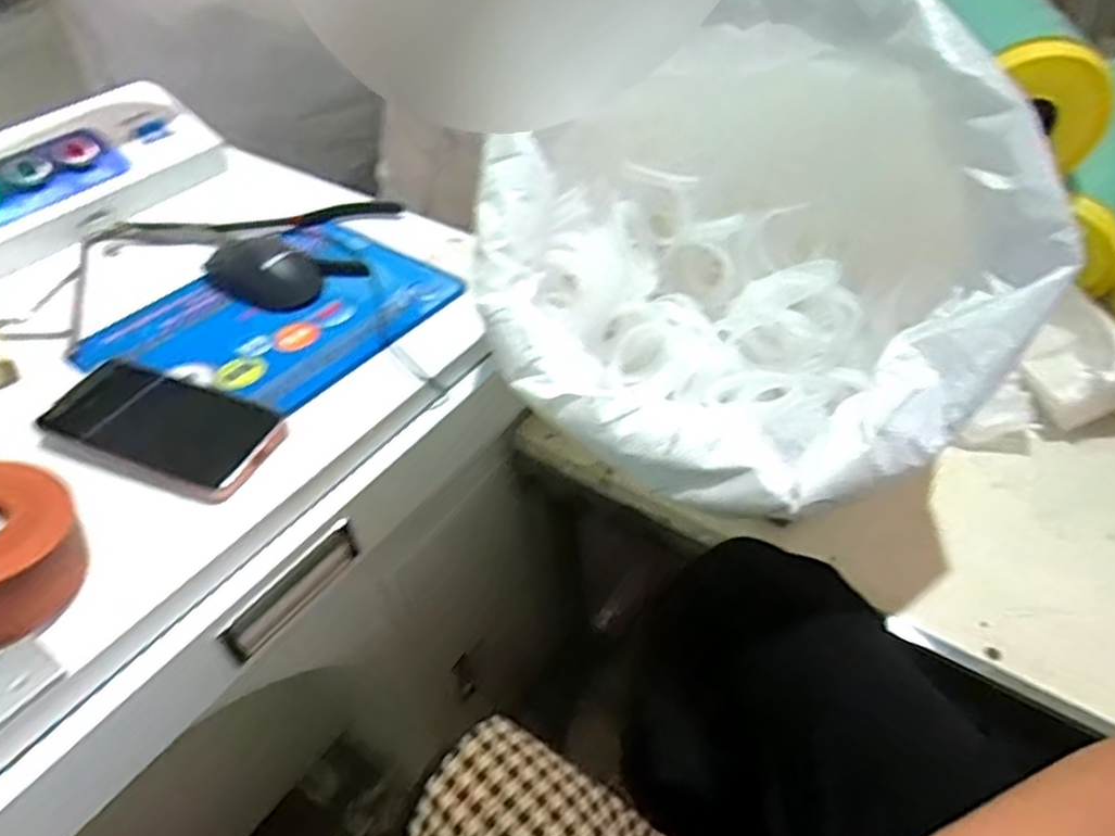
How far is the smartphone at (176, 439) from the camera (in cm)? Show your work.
Edge pixels: (61, 395), (262, 462)
Actual size across the view ≈ 14.9 cm
Size in pixels = √((262 - 61)² + (462 - 395)²) = 212 px
Focal length ≈ 770 px
Distance from the camera = focal length × actual size / size in pixels = 770 × 14.9 / 212 = 54.1 cm
